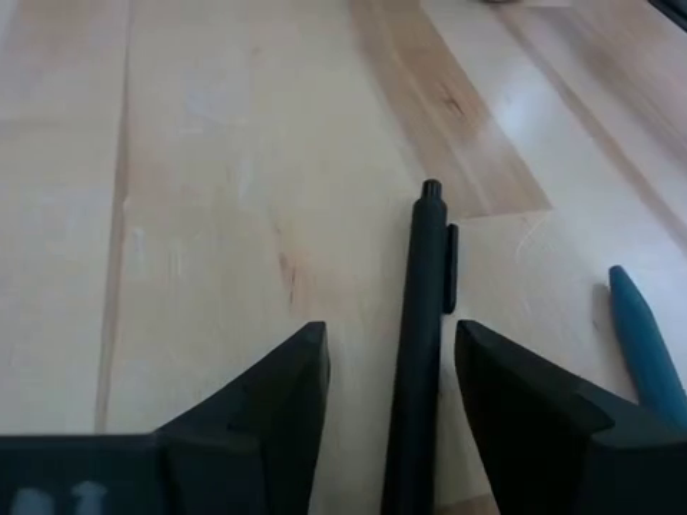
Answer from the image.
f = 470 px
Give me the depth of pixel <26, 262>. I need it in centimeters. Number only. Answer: 9
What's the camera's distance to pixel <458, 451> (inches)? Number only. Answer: 4
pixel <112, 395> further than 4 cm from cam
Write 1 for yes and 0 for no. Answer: 1
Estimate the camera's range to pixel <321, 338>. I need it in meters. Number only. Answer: 0.10
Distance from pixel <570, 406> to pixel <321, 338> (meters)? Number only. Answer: 0.05
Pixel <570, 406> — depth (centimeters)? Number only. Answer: 6
